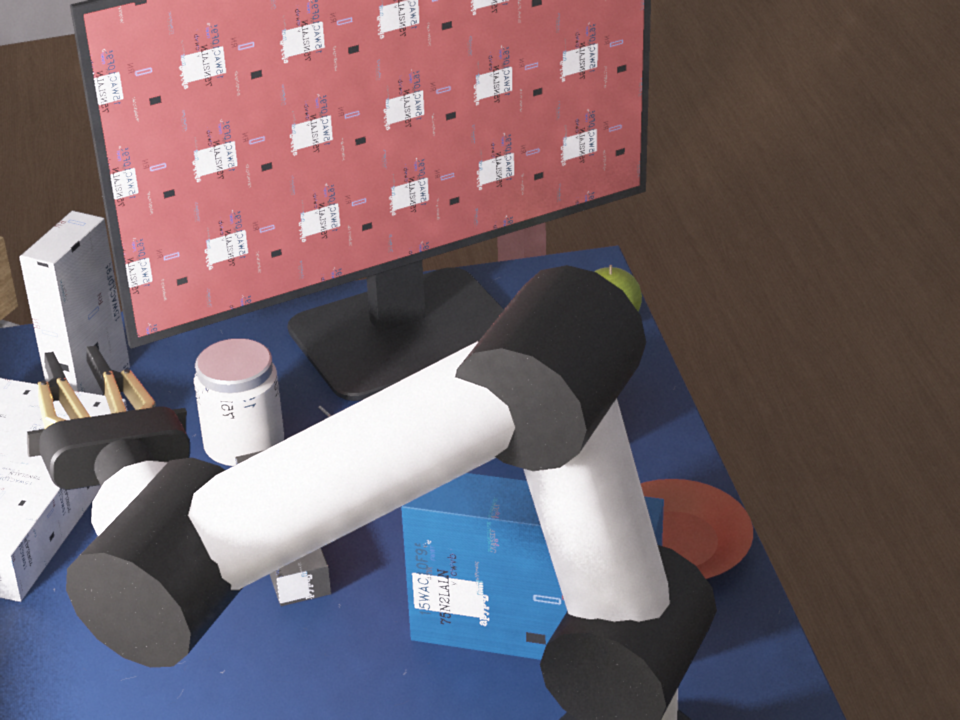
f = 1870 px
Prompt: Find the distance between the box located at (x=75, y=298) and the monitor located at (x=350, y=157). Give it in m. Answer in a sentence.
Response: Measured in 3D, the distance from the box located at (x=75, y=298) to the monitor located at (x=350, y=157) is 0.31 m.

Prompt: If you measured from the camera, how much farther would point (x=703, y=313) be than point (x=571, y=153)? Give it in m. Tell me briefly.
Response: The range offset of point (x=703, y=313) beyond point (x=571, y=153) is 1.33 m.

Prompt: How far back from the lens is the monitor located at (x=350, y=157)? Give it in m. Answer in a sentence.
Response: The monitor located at (x=350, y=157) lies at roughly 1.86 m from the camera.

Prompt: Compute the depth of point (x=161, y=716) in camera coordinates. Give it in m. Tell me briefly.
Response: The camera is separated from point (x=161, y=716) by 1.58 m.

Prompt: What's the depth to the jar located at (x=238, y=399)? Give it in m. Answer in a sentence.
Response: In this image, the depth of the jar located at (x=238, y=399) is roughly 1.79 m.

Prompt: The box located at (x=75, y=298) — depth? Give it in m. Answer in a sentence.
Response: The estimated depth of the box located at (x=75, y=298) from the camera is 1.86 m.

